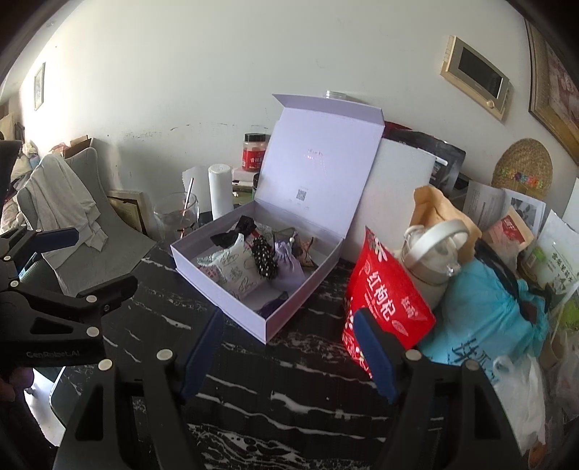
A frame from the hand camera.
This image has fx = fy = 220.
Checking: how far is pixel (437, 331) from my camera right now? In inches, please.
It's roughly 9.9 in from the lens.
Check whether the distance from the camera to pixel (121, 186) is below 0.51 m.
No.
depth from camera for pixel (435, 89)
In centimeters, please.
Looks like 37.0 cm.
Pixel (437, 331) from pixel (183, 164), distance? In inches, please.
My estimate is 33.7 in.
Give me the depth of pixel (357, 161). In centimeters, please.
Pixel (357, 161) sits about 36.4 cm away.
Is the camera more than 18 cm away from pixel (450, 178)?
Yes.
